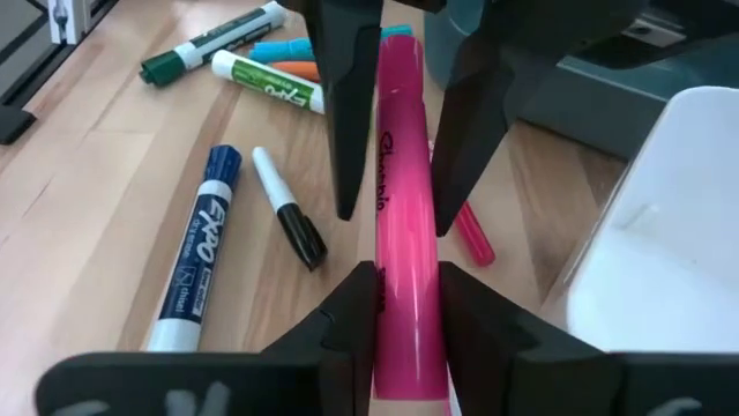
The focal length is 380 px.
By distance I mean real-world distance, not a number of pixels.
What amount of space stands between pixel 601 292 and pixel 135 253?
225 millimetres

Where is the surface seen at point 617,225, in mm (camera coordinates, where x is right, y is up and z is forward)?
(123, -8, 186)

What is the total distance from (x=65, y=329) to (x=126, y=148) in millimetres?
112

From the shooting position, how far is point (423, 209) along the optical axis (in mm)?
104

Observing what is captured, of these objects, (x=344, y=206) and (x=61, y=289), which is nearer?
(x=344, y=206)

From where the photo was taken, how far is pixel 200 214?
0.18 metres

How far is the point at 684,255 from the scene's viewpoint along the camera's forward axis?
17.7 cm

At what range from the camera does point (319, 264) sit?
18.0 cm

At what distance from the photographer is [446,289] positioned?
91 mm

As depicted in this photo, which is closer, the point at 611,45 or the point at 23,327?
the point at 611,45

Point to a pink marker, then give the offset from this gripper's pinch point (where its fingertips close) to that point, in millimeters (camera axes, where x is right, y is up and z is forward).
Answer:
(403, 173), offset (-2, 29, -1)

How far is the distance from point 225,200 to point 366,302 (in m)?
0.14

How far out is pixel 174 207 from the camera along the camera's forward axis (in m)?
0.20

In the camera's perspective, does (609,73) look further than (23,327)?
Yes

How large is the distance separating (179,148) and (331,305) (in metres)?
0.19

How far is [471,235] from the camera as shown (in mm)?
184

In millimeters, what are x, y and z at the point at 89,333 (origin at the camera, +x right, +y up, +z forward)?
(-124, -54, 162)

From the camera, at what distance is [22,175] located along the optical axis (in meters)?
0.21
